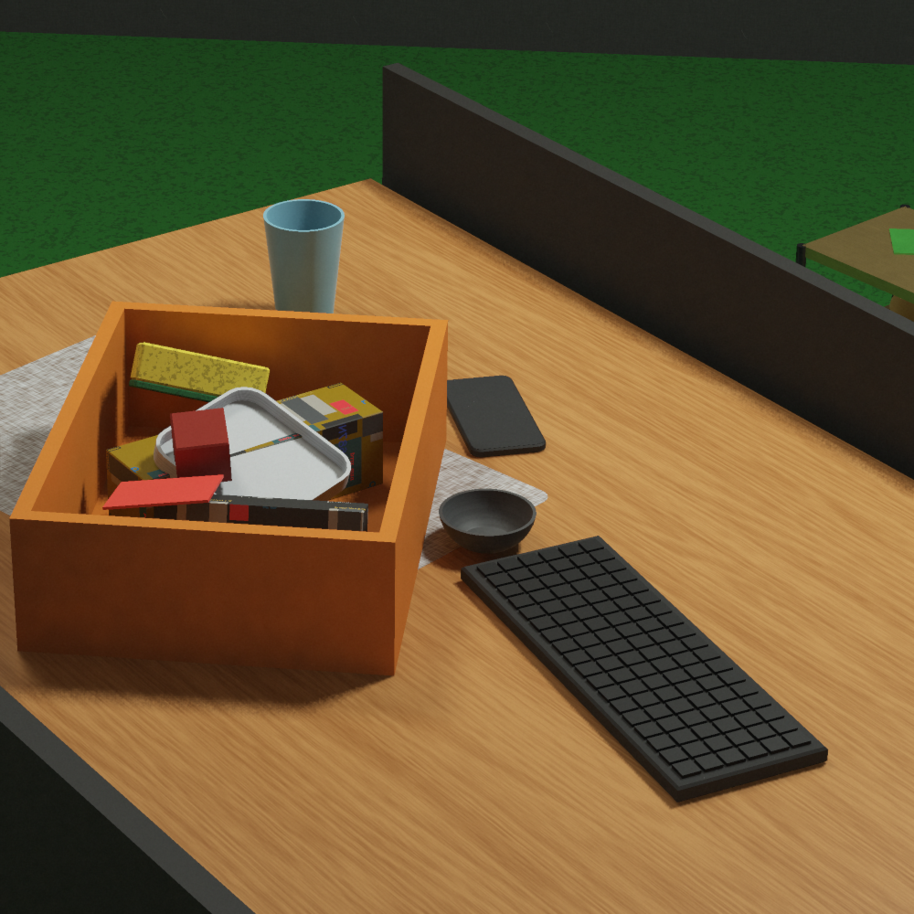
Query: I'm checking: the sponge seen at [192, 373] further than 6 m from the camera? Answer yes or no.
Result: no
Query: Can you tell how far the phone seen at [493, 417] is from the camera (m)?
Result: about 2.76 m
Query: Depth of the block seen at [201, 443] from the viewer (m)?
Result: about 2.47 m
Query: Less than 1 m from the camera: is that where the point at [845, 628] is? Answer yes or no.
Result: no
